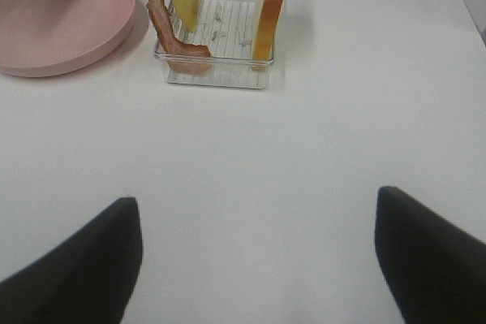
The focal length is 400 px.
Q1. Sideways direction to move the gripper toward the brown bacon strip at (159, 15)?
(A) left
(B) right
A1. A

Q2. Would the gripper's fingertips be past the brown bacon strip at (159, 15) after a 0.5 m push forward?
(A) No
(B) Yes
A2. B

